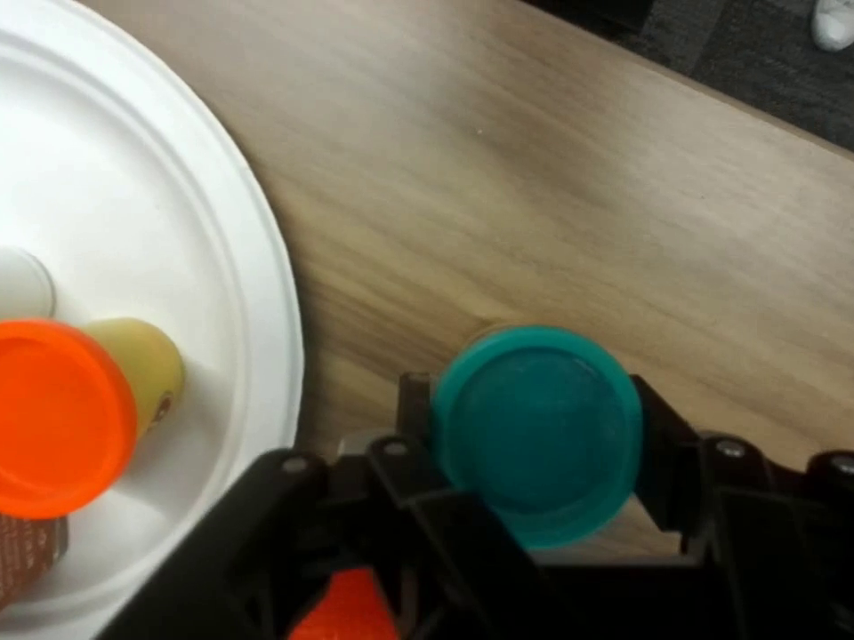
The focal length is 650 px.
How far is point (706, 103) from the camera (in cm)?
19.3
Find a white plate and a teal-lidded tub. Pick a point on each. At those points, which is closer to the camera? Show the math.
White plate: pixel (100, 179), depth: about 20.4 cm
Teal-lidded tub: pixel (539, 449), depth: about 15.0 cm
Depths: 15.0 < 20.4
Closer: teal-lidded tub
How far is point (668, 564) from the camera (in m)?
0.10
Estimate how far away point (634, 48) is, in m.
1.19
